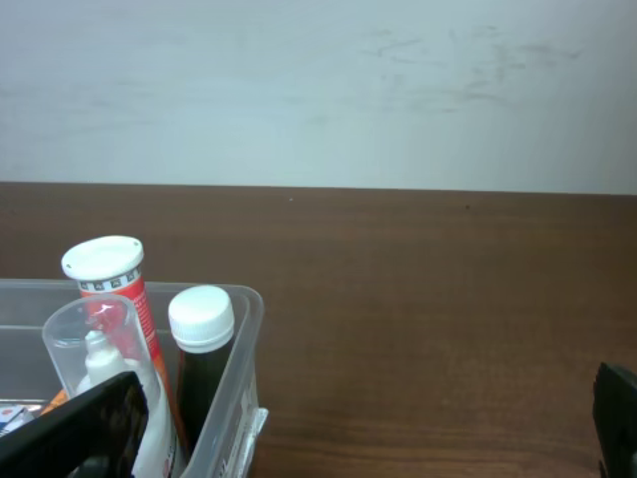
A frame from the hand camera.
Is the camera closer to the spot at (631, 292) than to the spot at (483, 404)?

No

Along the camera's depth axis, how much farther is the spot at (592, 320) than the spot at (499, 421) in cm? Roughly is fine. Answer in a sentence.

The spot at (592, 320) sits deeper in the scene than the spot at (499, 421), by 8 cm.

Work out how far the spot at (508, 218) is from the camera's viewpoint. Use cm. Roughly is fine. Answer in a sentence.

Relative to the camera, the spot at (508, 218) sits at a depth of 53 cm.

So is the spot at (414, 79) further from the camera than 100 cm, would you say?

No

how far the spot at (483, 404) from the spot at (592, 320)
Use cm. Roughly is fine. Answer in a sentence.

A straight line from the spot at (483, 404) to the spot at (592, 320) would be 15 cm long.

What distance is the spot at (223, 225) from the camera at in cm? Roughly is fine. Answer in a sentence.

As far as I can tell, the spot at (223, 225) is 54 cm from the camera.

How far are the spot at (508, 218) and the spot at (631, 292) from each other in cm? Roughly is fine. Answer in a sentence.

Taking depth into account, the spot at (508, 218) and the spot at (631, 292) are 17 cm apart.

